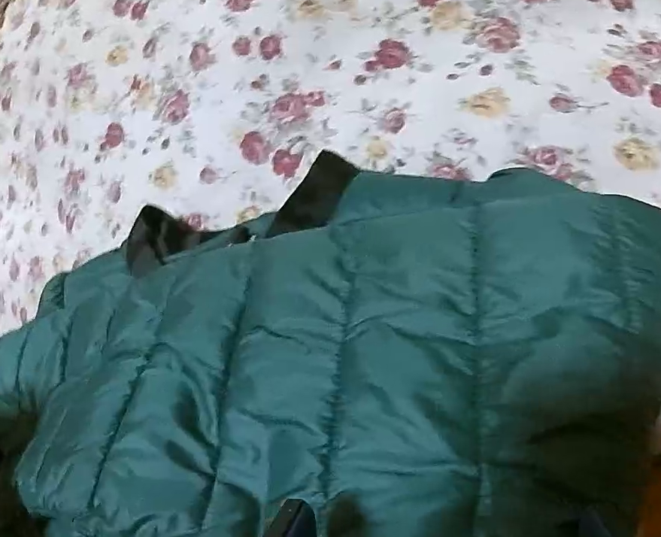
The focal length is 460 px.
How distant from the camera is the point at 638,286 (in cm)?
13.4

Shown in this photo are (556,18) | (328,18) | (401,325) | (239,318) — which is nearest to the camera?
(401,325)

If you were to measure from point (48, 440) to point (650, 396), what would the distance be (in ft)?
0.835

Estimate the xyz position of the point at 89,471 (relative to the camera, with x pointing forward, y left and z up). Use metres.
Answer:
(0.158, 0.103, -0.072)

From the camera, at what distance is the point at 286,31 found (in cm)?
32.6

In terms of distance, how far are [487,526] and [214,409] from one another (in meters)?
0.106

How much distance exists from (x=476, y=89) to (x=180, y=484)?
0.280m

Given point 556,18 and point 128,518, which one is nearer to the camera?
point 128,518

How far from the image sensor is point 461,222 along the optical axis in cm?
18.2

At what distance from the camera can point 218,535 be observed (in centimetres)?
13.0

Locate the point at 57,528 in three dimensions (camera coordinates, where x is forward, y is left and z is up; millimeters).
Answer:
(177, 146, -112)

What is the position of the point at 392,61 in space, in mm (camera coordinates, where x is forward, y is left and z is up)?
(307, -35, 150)

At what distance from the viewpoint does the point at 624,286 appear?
13.4 cm

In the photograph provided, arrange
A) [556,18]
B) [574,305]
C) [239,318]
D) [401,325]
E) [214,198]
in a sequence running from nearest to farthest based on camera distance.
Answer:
[574,305], [401,325], [239,318], [556,18], [214,198]

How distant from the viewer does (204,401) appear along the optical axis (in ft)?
0.554

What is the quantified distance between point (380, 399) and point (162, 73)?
359 mm

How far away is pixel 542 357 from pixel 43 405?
265mm

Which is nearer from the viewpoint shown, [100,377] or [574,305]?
[574,305]

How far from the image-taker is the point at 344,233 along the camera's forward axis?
0.205m

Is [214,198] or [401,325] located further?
[214,198]

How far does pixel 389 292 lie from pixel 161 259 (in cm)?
18.9

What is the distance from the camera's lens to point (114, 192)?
401mm

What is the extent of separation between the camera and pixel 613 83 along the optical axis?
25.1 cm
